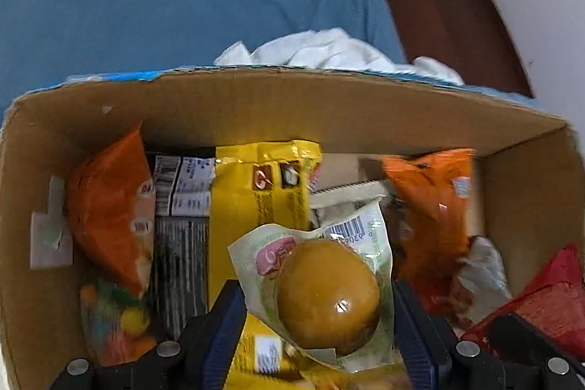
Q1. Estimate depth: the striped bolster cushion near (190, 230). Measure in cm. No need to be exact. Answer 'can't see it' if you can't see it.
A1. can't see it

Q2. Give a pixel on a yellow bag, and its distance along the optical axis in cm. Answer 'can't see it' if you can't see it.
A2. (260, 191), 19 cm

